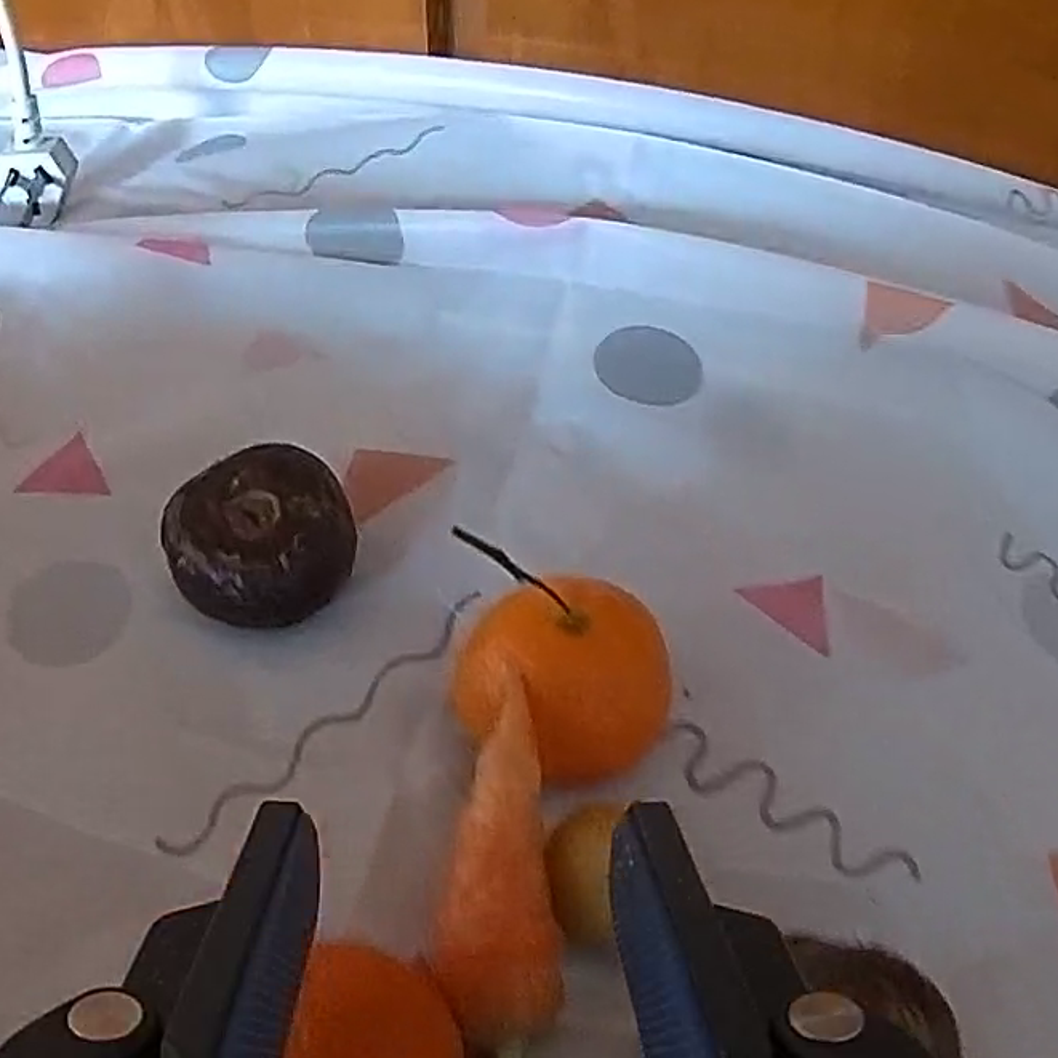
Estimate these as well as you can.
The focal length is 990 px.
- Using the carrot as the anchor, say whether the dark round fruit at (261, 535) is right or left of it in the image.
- left
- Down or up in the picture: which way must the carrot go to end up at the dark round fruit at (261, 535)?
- up
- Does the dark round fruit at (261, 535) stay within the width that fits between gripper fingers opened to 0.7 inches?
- no
